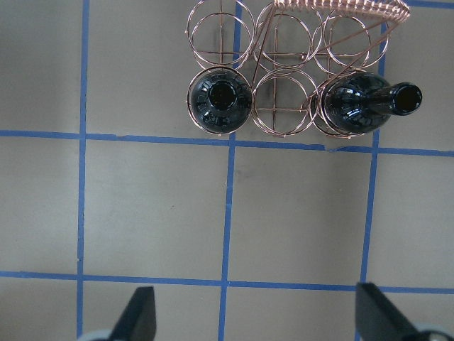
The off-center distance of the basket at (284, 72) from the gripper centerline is 8cm right.
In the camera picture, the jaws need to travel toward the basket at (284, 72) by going up.
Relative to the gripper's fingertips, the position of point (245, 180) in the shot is higher.
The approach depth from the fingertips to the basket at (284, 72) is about 39cm.
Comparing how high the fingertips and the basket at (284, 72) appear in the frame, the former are lower.
